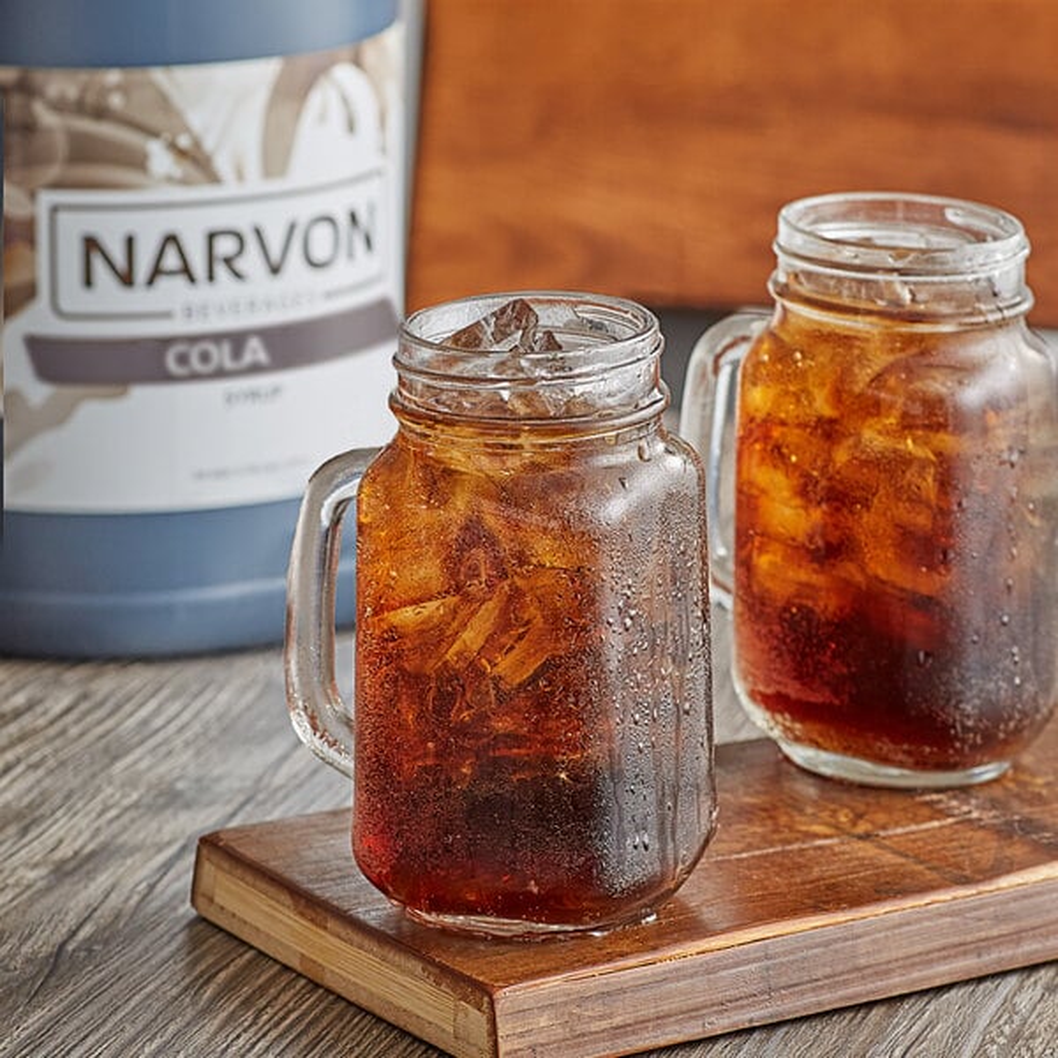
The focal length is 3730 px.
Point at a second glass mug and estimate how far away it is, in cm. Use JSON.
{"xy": [519, 626], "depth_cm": 83.7}
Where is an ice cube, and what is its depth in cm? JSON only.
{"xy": [496, 327], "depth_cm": 86.1}
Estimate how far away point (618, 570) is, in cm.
84.2
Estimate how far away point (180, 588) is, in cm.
113.3
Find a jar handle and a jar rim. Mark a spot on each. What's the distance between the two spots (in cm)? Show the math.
Jar handle: at (320, 610), depth ~ 88.4 cm
Jar rim: at (531, 358), depth ~ 83.6 cm
Difference across the image ~ 7.6 cm
Depth difference = 88.4 - 83.6 = 4.8 cm
Straight-line distance = sqrt(difference across the image**2 + depth difference**2) = sqrt(7.6**2 + 4.8**2) = 9.0 cm
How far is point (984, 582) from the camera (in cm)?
93.8
